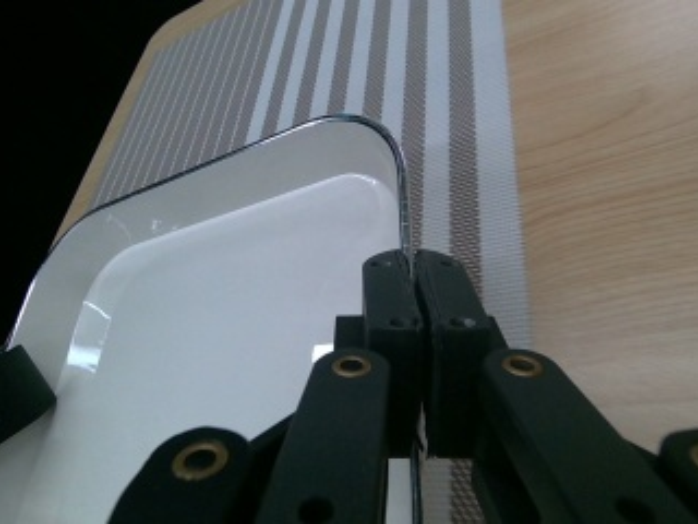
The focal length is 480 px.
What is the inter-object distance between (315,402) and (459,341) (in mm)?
25

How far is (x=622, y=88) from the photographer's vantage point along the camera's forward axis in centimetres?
16.5

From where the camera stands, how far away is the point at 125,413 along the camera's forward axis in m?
0.162

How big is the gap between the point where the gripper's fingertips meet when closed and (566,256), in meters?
0.067

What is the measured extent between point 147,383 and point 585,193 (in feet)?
0.530

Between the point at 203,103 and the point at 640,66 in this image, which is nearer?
the point at 640,66

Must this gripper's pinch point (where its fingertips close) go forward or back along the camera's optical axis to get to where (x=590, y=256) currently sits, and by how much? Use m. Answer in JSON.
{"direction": "forward", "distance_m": 0.033}

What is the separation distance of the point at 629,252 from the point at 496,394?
0.330 ft

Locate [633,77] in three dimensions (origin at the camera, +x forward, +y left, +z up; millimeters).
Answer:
(165, -102, 66)

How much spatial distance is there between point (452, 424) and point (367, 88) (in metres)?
0.204

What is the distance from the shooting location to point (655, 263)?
13.4cm

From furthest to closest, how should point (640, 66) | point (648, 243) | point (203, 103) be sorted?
1. point (203, 103)
2. point (640, 66)
3. point (648, 243)

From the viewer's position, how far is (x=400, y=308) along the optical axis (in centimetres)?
7.8

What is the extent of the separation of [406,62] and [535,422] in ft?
0.706

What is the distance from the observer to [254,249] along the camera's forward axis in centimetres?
16.6

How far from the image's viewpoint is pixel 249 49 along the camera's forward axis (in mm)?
334

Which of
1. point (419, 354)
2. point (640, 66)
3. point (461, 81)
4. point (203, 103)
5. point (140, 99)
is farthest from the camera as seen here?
point (140, 99)

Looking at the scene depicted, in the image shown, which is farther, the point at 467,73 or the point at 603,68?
the point at 467,73

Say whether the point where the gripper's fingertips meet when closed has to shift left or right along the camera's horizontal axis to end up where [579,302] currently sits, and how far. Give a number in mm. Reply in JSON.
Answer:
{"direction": "right", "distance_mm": 56}

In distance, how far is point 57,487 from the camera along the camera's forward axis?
15.7 cm

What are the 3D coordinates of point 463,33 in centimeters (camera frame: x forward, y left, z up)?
(22.4, -5.5, 10.9)

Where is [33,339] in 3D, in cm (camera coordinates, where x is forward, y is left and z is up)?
(17.4, 11.3, -2.8)

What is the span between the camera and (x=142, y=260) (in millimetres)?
190

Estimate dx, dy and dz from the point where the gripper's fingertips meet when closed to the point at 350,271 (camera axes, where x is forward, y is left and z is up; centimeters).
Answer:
(2.5, 1.3, 0.4)

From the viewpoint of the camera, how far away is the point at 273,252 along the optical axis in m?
0.161

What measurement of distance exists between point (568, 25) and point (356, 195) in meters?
0.124

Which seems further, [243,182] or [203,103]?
[203,103]
